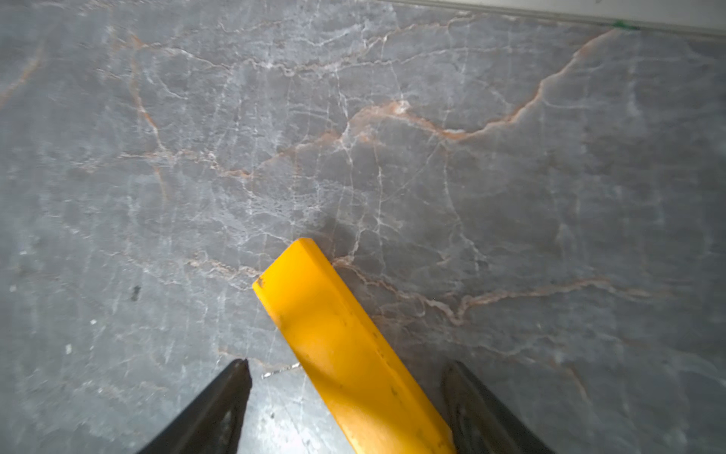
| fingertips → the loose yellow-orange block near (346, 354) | 0.5 inches |
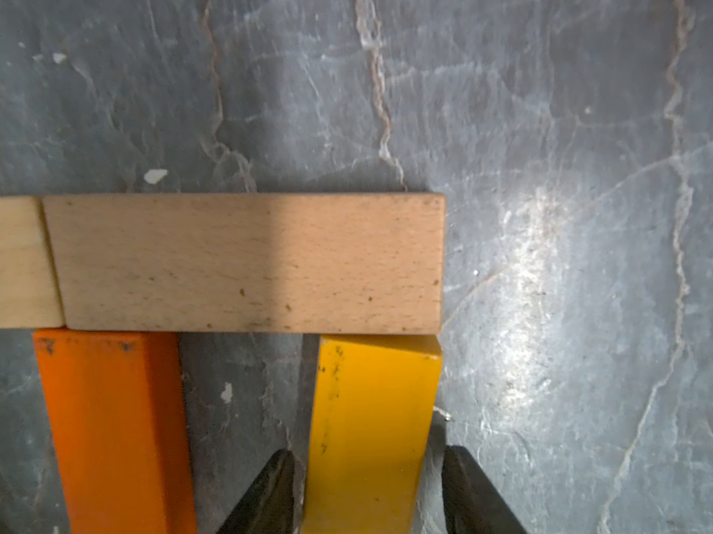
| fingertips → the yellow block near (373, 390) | 1.2 inches |
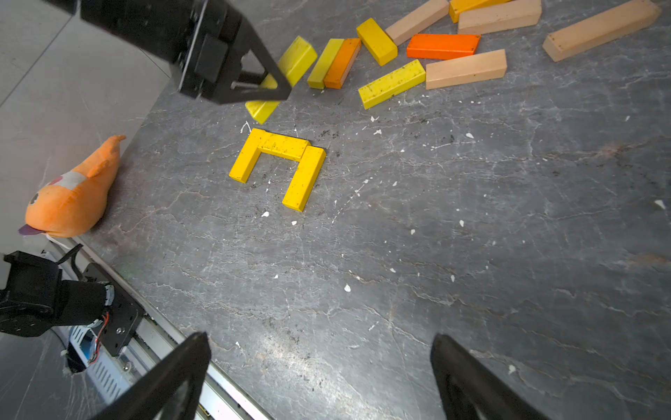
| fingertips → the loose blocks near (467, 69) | 13.9 inches |
